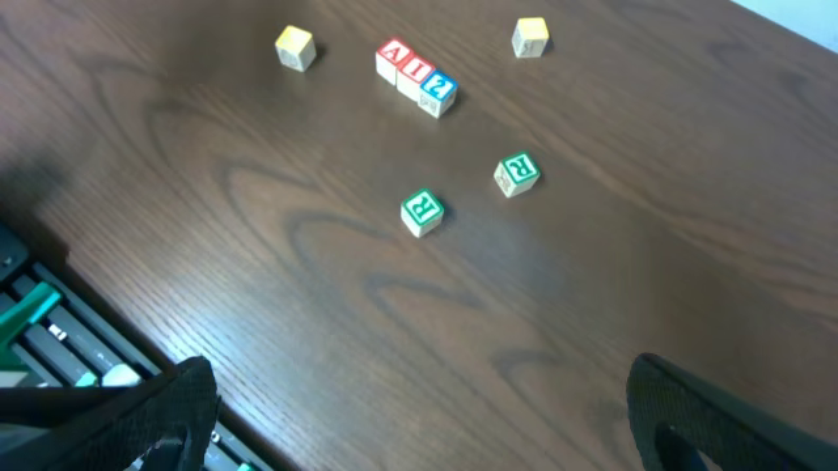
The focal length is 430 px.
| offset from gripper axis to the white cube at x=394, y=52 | left by 1.0 inches, up by 2.3 inches |
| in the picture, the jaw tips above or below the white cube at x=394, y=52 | below |
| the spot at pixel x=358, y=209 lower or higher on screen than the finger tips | higher |
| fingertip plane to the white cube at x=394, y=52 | 16.4 inches |
